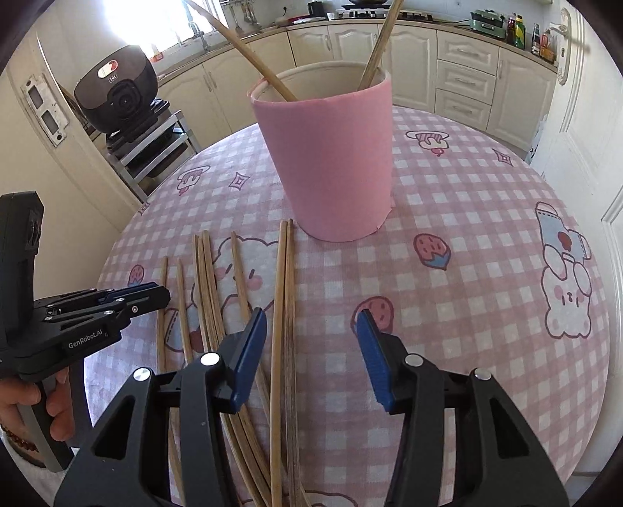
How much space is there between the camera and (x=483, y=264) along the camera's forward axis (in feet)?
0.452

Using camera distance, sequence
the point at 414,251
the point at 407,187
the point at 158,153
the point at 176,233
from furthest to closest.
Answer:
the point at 158,153
the point at 176,233
the point at 407,187
the point at 414,251

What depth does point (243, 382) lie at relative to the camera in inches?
2.97

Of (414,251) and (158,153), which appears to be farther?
(158,153)

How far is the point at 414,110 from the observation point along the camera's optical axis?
0.257 meters

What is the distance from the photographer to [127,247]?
226 millimetres

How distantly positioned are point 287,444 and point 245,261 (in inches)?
5.20

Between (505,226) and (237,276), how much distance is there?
8.58 inches

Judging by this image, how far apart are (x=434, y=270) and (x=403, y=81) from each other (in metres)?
1.712

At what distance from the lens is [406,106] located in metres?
1.406

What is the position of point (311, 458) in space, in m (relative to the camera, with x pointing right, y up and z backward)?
(0.000, -0.114, -0.098)

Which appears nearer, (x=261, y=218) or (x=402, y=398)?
(x=402, y=398)

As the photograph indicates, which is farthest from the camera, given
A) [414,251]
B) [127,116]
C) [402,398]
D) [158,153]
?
[158,153]

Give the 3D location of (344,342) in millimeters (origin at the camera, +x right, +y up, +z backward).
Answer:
(20, -52, -134)

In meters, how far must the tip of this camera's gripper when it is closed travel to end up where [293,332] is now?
0.021

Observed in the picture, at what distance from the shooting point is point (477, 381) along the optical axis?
0.058 meters

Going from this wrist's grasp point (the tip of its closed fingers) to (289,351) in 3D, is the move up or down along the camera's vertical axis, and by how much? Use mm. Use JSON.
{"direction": "down", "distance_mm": 22}

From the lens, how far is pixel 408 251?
0.157m

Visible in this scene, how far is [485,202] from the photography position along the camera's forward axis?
16.4 centimetres

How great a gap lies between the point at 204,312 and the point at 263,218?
90 millimetres

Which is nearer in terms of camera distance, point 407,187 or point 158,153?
point 407,187

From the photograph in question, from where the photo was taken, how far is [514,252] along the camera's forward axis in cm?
13.5

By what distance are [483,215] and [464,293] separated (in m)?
0.074

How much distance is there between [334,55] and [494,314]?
1953 millimetres

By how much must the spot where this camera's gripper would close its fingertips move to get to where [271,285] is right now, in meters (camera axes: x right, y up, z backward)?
(-0.028, 0.015, -0.035)

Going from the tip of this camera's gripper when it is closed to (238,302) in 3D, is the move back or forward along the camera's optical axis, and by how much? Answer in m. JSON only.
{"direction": "forward", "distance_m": 0.032}

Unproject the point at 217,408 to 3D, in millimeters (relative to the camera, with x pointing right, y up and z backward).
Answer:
(-32, -53, -65)
